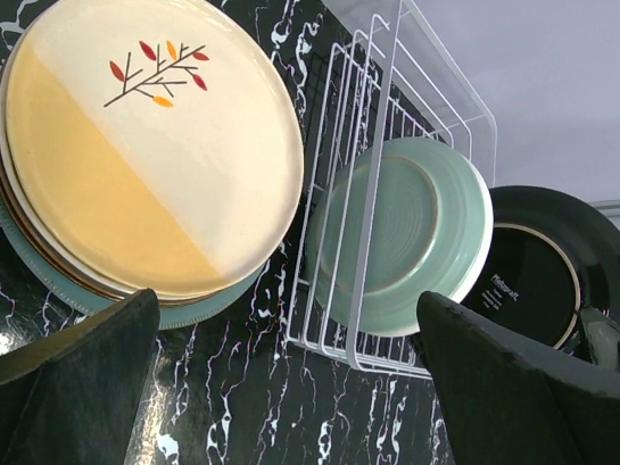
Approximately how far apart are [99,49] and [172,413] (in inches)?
11.21

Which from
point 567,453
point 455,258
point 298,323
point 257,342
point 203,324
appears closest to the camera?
point 567,453

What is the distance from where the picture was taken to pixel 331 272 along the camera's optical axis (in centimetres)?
42.7

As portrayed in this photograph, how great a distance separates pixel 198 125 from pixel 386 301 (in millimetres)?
214

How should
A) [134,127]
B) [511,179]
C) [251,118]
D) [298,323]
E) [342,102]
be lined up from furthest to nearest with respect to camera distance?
[511,179] → [342,102] → [298,323] → [251,118] → [134,127]

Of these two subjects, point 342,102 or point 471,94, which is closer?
point 342,102

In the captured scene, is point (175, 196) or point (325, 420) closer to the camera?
point (175, 196)

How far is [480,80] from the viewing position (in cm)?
65.4

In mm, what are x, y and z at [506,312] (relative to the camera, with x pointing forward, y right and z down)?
(413, 182, 74)

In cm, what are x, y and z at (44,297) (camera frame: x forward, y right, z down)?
(29.9, -18.4, 4.5)

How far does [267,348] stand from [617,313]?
0.32 meters

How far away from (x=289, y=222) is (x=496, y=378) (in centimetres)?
26.9

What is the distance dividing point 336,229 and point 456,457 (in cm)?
33.0

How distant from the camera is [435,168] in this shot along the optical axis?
0.40m

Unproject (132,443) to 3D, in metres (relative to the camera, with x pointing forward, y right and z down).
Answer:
(0.340, -0.140, 0.167)

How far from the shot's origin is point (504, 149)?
82.4cm

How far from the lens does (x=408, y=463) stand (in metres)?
0.66

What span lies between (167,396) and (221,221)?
0.17 meters

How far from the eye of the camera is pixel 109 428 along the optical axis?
105 mm

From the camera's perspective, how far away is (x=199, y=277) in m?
0.30

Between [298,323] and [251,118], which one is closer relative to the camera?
[251,118]

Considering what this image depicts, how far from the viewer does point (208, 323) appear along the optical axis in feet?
1.32

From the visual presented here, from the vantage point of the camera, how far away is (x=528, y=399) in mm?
81
